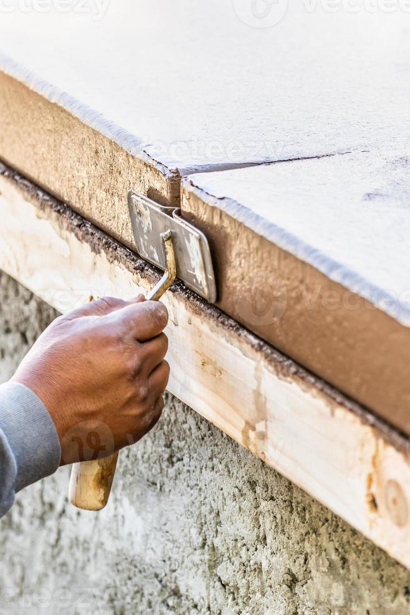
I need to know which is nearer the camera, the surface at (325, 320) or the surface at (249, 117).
The surface at (325, 320) is nearer.
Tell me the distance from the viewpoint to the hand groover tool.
About 897 mm from the camera.
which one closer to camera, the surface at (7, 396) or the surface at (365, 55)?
It looks like the surface at (7, 396) is nearer.
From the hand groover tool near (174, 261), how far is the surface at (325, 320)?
~159 mm
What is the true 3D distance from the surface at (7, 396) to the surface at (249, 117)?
I get 307 mm.
